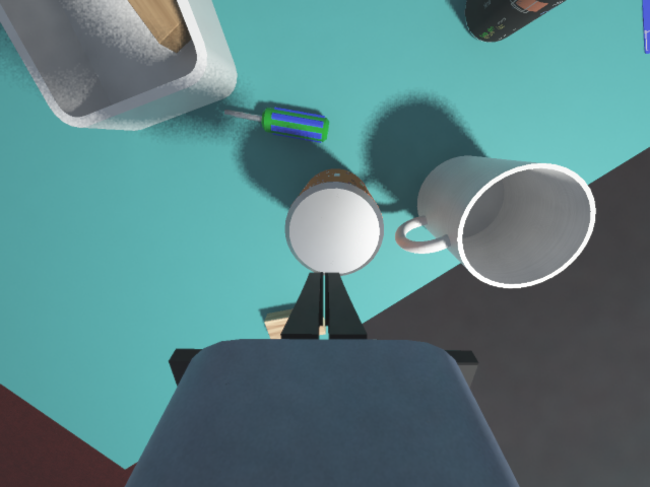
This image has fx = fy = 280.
Between the can @ x=334, y=223 and the bin @ x=118, y=61, the one more in the foreground is the can.
The mug @ x=505, y=219 sits 28.5 centimetres from the camera.
The estimated depth of the screwdriver @ x=288, y=123 from the camera is 26.0 centimetres.
Going straight from the bin @ x=118, y=61 to the screwdriver @ x=288, y=123 covers 17.6 centimetres.
The image puts the block @ x=164, y=21 at a depth of 23.0 centimetres.
The camera sees the spot at x=106, y=18 at a depth of 25.5 centimetres.
